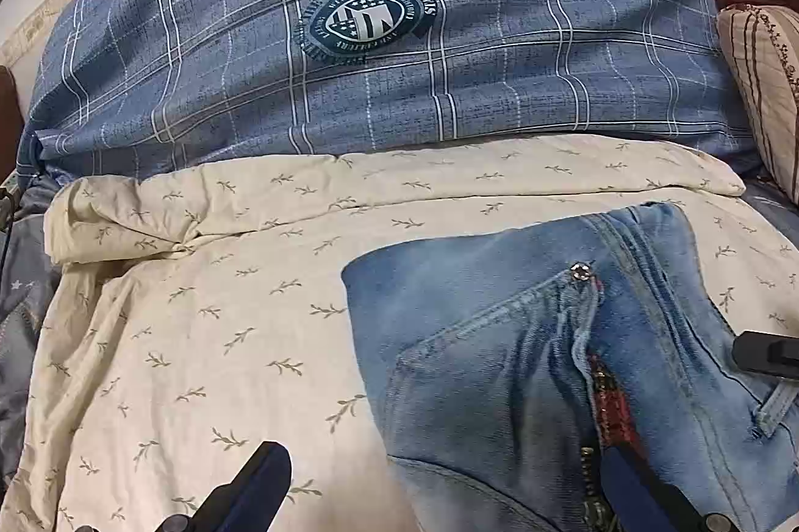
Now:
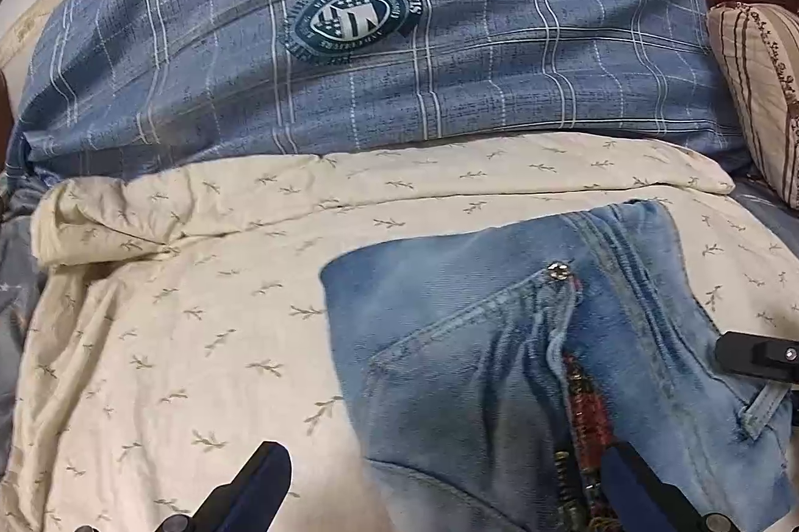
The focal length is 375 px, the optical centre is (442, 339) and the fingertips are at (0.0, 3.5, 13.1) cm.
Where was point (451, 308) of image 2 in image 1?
[475, 308]
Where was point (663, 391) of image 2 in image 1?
[682, 390]
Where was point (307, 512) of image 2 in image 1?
[330, 510]
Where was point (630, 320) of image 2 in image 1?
[649, 321]
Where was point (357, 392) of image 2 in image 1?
[381, 390]
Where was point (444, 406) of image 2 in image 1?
[470, 404]
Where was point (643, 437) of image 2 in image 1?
[662, 435]
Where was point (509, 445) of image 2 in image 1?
[536, 442]
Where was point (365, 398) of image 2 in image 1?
[391, 397]
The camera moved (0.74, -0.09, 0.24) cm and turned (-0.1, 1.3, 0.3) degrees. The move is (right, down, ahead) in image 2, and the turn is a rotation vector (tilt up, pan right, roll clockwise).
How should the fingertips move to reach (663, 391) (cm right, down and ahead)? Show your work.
Same point in image 1: (682, 390)
Lens distortion: too large to triangulate
Depth by eye ~ 13.7 cm
Right of the camera ~ 9.3 cm
Down from the camera ~ 2.2 cm
From the fingertips = (right, down, depth) - fingertips = (9.3, 2.2, 13.7) - (0.0, 3.5, 13.1) = (9.3, -1.3, 0.6) cm
Between the fingers? no
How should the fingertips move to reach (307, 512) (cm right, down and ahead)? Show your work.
Same point in image 1: (330, 510)
Lens distortion: too large to triangulate
Depth by eye ~ 16.3 cm
Right of the camera ~ -6.7 cm
Down from the camera ~ 8.6 cm
From the fingertips = (right, down, depth) - fingertips = (-6.7, 8.6, 16.3) - (0.0, 3.5, 13.1) = (-6.7, 5.1, 3.2) cm
Between the fingers? no
